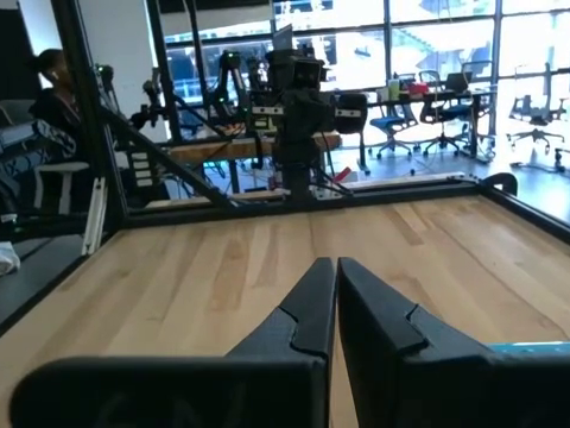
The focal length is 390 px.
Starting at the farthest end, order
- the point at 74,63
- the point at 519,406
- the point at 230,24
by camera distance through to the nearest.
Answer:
the point at 230,24
the point at 74,63
the point at 519,406

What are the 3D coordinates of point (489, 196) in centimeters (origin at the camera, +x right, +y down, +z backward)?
(39.4, -3.3, -71.8)

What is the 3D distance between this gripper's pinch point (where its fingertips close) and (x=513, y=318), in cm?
35.8

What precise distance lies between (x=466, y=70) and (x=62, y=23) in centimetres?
440.0

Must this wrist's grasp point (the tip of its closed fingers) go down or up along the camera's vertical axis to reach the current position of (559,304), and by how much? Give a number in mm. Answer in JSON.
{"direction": "down", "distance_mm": 78}

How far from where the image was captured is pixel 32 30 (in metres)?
2.521

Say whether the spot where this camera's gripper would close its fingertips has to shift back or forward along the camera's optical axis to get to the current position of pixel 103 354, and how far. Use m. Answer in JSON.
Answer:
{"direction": "forward", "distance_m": 0.296}

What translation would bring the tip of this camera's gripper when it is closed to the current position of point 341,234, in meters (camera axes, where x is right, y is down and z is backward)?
(0.076, 0.016, -0.522)

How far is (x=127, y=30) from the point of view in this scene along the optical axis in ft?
9.858

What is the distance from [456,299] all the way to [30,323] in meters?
0.500

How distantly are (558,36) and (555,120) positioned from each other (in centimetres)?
88.7

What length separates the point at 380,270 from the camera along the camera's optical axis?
50.4 centimetres

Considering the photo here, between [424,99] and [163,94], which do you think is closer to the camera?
[163,94]

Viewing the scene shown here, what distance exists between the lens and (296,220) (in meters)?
0.711

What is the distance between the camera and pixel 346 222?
67.9 centimetres

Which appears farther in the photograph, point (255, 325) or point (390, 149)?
point (390, 149)

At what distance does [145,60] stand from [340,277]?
11.071 ft

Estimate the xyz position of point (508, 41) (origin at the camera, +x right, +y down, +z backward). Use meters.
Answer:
(2.370, -1.829, -3.919)

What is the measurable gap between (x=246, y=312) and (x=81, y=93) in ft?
1.615

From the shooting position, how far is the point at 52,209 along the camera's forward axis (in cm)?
84.4

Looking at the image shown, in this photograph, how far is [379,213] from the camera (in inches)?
27.56

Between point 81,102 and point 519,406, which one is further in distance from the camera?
point 81,102

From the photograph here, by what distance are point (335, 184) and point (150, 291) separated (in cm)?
42.6

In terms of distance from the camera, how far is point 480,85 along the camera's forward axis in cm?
413.5

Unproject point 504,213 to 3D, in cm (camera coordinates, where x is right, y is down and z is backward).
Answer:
(37.5, -0.1, -63.8)

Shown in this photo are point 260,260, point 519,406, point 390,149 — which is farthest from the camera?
point 390,149

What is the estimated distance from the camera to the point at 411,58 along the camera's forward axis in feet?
13.703
